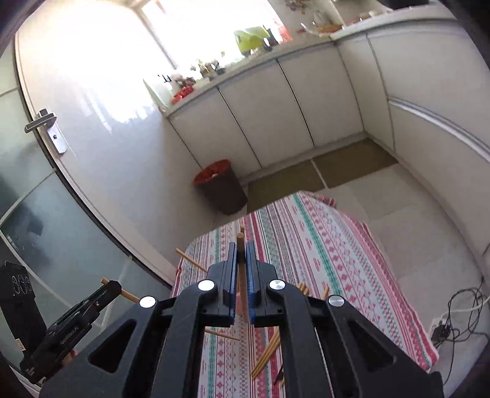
**Question:** What's the range from the camera to the red-rimmed bin at pixel (216, 181) (mm)?
**Answer:** 1101 mm.

**Question:** What's the range from the camera to the pale bamboo chopstick at pixel (196, 264) (mm)?
**Answer:** 406 mm.

**Question:** is the red-rimmed bin at pixel (216, 181) over 170 mm wide
**Answer:** Yes.

